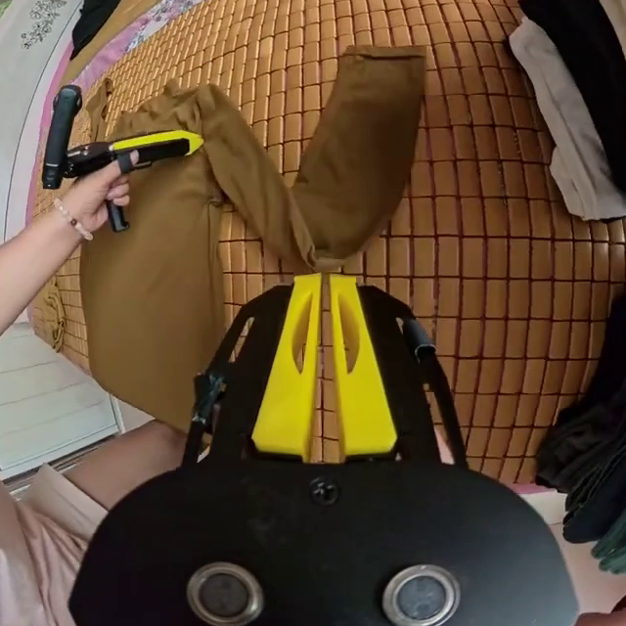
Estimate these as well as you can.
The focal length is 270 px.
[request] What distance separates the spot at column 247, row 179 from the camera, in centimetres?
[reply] 28.3 centimetres
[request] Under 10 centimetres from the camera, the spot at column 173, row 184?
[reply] Nope
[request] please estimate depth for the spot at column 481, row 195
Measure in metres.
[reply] 0.203 metres
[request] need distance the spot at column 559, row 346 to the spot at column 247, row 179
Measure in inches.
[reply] 14.6 inches
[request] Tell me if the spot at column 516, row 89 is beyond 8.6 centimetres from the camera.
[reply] Yep
